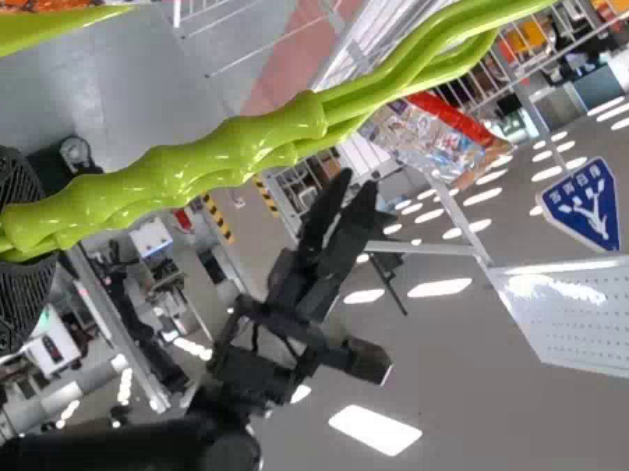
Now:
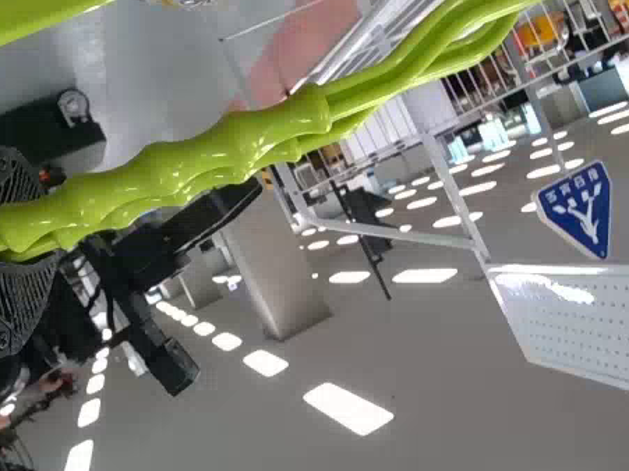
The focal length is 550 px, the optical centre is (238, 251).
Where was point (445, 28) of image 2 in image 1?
moved
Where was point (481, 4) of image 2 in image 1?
moved
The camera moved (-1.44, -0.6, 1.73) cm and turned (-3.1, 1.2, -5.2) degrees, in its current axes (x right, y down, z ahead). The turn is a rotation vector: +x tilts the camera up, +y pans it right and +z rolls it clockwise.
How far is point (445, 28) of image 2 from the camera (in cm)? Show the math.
In image 1: it moved, so can't triangulate
Depth by eye ~ 15.9 cm
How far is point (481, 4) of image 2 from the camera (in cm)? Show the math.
In image 1: it moved, so can't triangulate
Depth by eye ~ 15.7 cm
